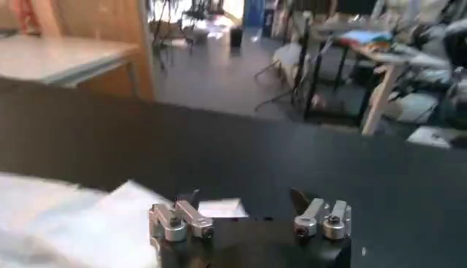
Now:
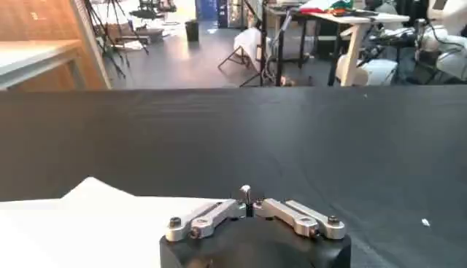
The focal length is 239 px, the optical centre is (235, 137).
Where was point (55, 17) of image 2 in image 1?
[122, 22]
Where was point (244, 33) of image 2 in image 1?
[285, 48]
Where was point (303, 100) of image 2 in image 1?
[309, 140]
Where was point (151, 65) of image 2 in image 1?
[192, 65]
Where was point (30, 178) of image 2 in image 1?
[105, 166]
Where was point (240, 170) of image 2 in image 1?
[245, 188]
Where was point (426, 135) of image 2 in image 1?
[397, 189]
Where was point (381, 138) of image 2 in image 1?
[359, 185]
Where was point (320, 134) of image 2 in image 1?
[312, 172]
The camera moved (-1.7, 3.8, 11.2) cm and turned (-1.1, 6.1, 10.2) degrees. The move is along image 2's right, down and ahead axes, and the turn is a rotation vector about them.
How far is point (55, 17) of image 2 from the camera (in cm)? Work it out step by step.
Match in image 1: (122, 22)
Lens distortion: small
With the camera's turn undone = (122, 22) rotated by (1.1, -6.1, -10.2) degrees = (67, 35)
Shift in y = 35 - 17 = 18 px
Pixels from centre = 35 - 137 = -102 px
Depth = (focal length × move down - pixels from centre × move ahead) / shift = (239 × 3.8 - (-102) × 11.2) / 18 = (908.2 - (-1142.4)) / 18 = 2050.6 / 18 = 113.9 cm
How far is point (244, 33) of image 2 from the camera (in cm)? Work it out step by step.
Match in image 1: (285, 48)
Lens distortion: small
With the camera's turn undone = (285, 48) rotated by (1.1, -6.1, -10.2) degrees = (243, 39)
Shift in y = 39 - 33 = 6 px, too small to triangulate
Depth ≈ 318.7 cm
